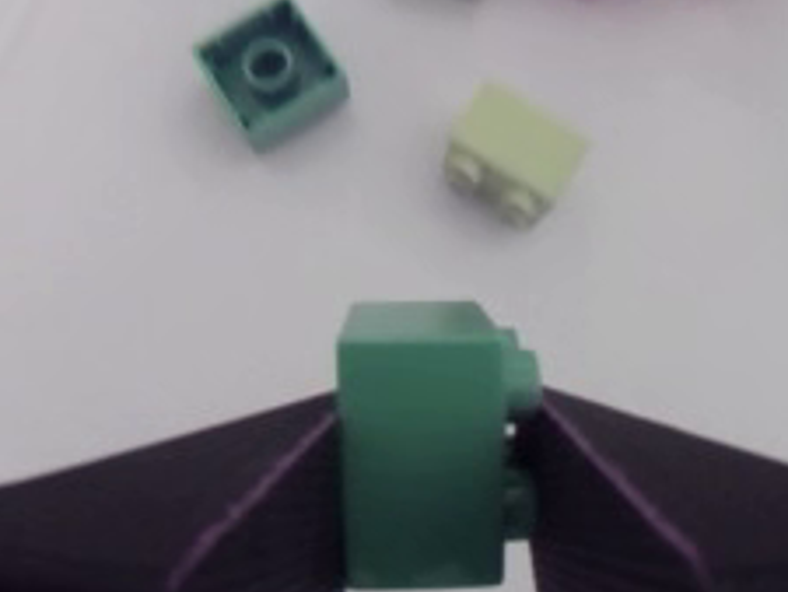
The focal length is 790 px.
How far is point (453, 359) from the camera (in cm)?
8.7
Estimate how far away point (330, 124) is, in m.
0.23
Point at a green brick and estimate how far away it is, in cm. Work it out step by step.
Location: (516, 152)
Edges: (456, 121), (562, 189)
Span in the image = sqrt((562 - 456)^2 + (189 - 121)^2) = 126 px
Real span: about 3.1 cm
Distance from the camera = focal length * real span / span in the image = 790 * 3.1 / 126 = 19.4 cm
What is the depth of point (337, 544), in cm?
8.5
